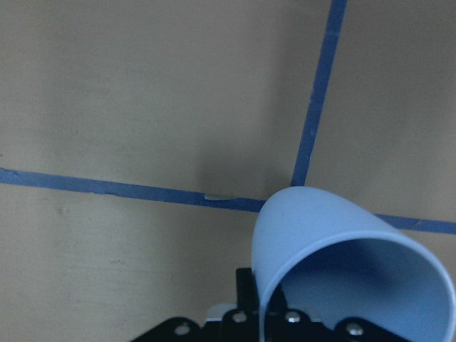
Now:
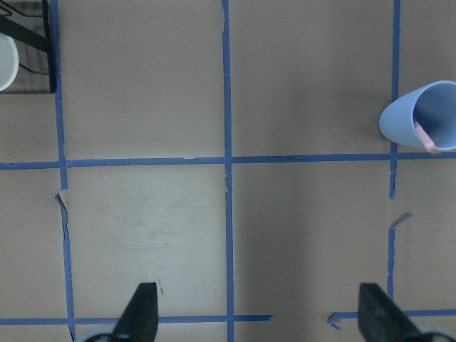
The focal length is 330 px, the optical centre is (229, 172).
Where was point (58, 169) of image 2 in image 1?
out of view
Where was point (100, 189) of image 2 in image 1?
[18, 231]
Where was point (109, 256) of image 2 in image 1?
out of view
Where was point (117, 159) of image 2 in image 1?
[60, 178]
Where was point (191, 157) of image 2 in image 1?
[221, 194]
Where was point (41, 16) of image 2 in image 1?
out of view
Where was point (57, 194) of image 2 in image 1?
out of view
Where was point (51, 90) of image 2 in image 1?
out of view
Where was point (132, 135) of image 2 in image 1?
[100, 130]
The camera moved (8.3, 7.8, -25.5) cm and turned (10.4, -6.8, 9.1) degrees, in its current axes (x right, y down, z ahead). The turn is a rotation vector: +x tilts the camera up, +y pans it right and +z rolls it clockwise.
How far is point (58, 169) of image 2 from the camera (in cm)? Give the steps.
Same point in image 1: out of view, so can't triangulate
Depth by eye ~ 48.0 cm
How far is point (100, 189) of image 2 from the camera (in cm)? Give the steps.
Same point in image 1: (18, 231)
Lens distortion: small
Corrected for the turn = (18, 231) rotated by (-10.4, 6.8, -9.1) degrees = (76, 319)
Disparity in y = 319 - 189 = 130 px
Pixels from centre = 319 - 172 = 147 px
Depth = (focal length * move down - pixels from centre * move ahead) / disparity = (330 * 7.8 - 147 * (-25.5)) / 130 = (2574 - (-3748.5)) / 130 = 6322.5 / 130 = 48.6 cm
